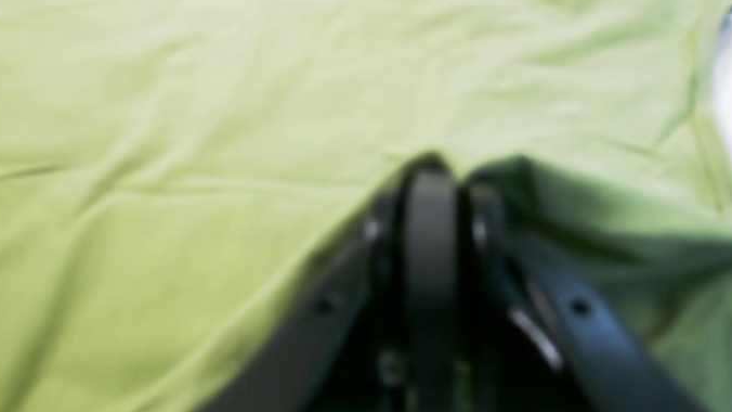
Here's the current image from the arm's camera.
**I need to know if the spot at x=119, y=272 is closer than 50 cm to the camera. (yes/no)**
Yes

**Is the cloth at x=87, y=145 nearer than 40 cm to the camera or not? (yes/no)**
Yes

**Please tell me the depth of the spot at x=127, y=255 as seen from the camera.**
Its depth is about 23.1 cm.

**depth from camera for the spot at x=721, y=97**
The camera is 25.1 cm from the spot at x=721, y=97.

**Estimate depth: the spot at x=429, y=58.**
Depth: 27.1 cm.

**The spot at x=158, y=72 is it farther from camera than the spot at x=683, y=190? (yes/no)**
Yes

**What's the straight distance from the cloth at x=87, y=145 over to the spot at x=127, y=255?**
6.0 cm

